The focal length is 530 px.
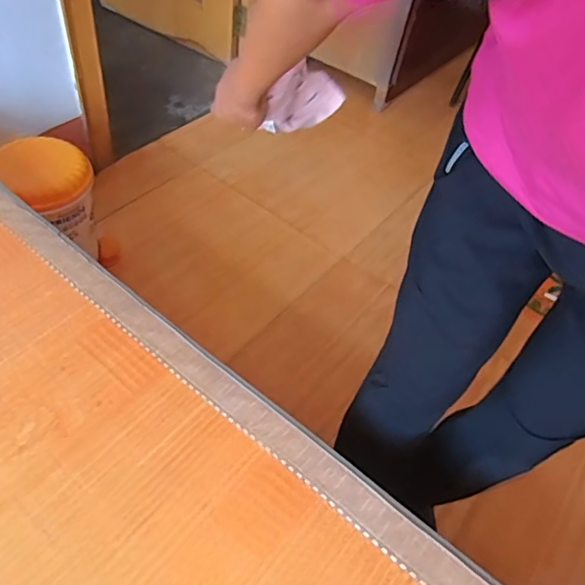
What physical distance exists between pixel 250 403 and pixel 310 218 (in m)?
1.021

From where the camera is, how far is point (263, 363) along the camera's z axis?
124.2cm

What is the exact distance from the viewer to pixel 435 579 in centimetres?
60.4

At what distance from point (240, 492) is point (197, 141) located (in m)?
1.402

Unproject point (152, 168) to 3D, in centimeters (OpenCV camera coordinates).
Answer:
(-44.8, -39.4, 165.3)

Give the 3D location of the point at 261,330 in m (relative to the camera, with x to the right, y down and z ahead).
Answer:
(-0.081, 0.094, 1.293)

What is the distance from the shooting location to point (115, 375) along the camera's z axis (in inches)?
28.08

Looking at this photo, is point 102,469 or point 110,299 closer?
point 102,469

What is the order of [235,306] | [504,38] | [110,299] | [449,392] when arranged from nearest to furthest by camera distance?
[504,38] → [449,392] → [110,299] → [235,306]

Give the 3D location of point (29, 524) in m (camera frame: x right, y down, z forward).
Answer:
(-0.300, 0.263, 0.588)

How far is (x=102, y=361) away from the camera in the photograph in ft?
2.373

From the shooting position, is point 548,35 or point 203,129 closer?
point 548,35

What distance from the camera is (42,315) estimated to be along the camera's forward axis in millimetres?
759

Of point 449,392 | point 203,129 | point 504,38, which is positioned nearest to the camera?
point 504,38

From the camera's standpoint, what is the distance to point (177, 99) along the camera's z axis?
1916mm

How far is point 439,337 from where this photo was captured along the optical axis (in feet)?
2.140

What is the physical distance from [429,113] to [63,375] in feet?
5.626

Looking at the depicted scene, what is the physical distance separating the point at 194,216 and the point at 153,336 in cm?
85.1

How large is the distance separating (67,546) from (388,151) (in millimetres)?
1598

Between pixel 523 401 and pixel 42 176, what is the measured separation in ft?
3.390

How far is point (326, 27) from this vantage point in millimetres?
477

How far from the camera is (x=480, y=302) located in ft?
2.034

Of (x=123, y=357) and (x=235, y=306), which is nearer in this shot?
(x=123, y=357)
